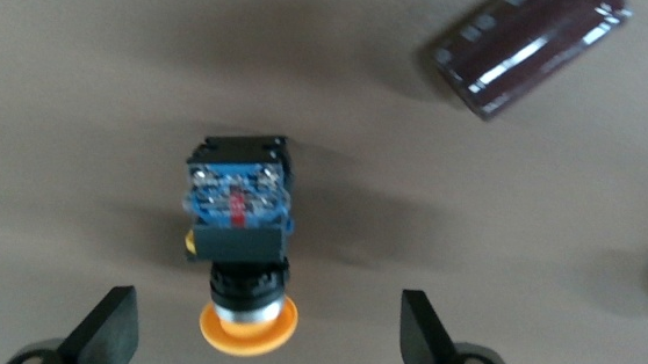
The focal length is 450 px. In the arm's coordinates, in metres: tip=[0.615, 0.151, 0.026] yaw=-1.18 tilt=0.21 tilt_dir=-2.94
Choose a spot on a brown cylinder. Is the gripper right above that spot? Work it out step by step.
Brown cylinder: pixel (561, 9)
Where the gripper would land: (272, 299)
Offset right in the picture ≈ 0.089 m
Offset up in the picture ≈ 0.102 m
Picture right, in the arm's axes = (cos(yaw), sin(yaw)) = (cos(-1.18), sin(-1.18)) = (0.381, -0.925)
Picture up, in the arm's axes = (-sin(yaw), cos(yaw)) = (0.925, 0.381)
Move = offset right × picture right + offset up × picture up = 0.089 × (0.381, -0.925) + 0.102 × (0.925, 0.381) = (0.128, -0.043) m
Goal = tip + move = (0.615, 0.151) + (0.128, -0.043) = (0.743, 0.108) m
Length of the move = √(0.128² + (-0.043)²) = 0.135 m
Lined up (within 0.02 m)? 0.135 ≥ 0.02, so no
